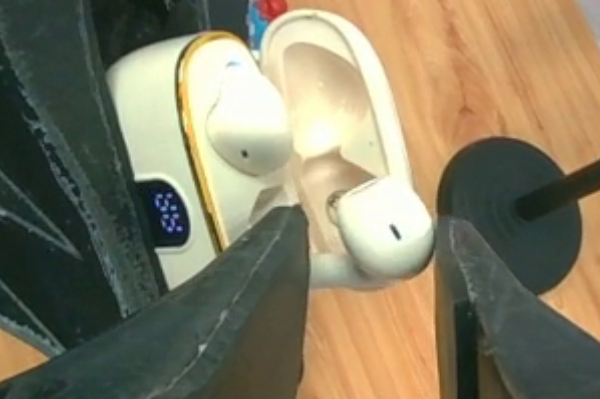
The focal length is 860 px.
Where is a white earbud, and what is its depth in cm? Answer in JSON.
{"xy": [247, 117], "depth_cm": 13.8}
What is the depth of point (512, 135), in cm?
61.4
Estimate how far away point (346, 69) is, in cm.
15.2
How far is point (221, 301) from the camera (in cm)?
10.0
